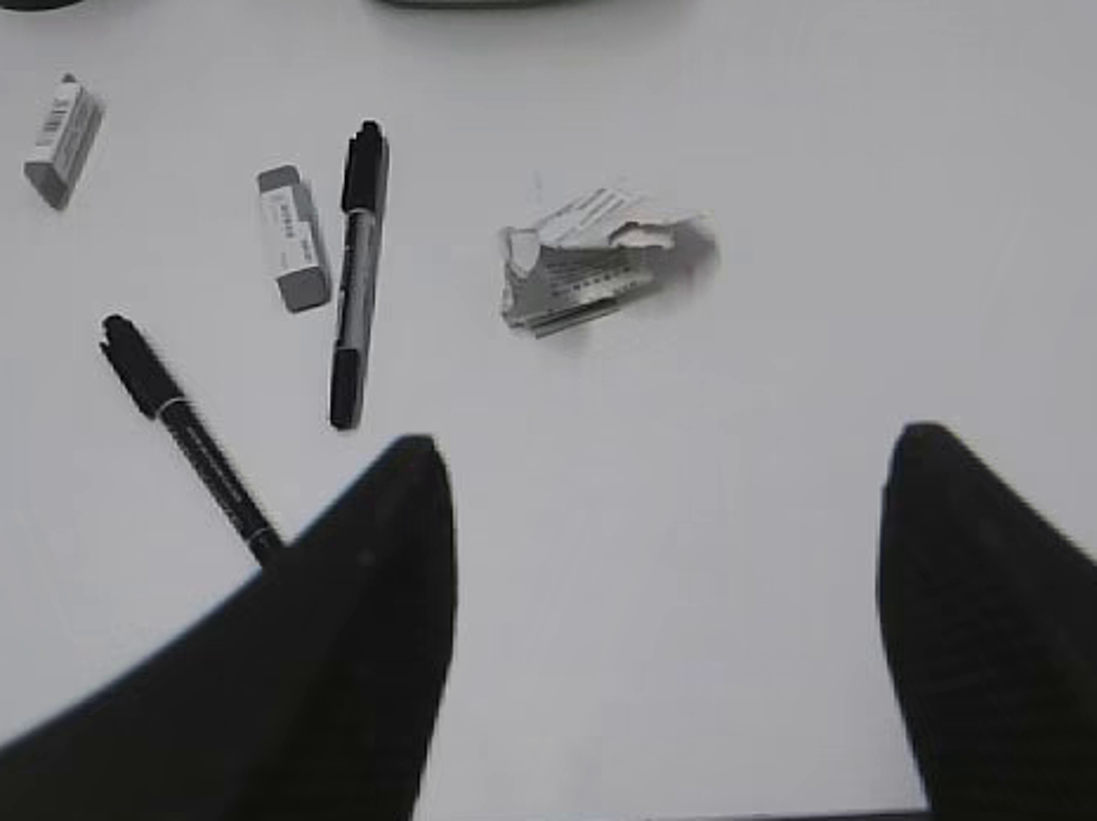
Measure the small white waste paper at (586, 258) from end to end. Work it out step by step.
Real size ≈ 7.0 cm
Edges: (505, 295), (683, 215)
Apparent size = sqrt((683 - 505)^2 + (295 - 215)^2) = 195 px
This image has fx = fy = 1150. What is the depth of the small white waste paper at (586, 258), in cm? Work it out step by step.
Depth = focal length * real size / apparent size = 1150 * 7.0 / 195 = 41.3 cm
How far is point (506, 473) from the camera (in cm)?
37.5
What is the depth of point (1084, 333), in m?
0.395
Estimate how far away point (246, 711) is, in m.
0.072
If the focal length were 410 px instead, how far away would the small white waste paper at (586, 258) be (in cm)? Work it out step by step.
Depth = focal length * real size / apparent size = 410 * 7.0 / 195 = 14.7 cm
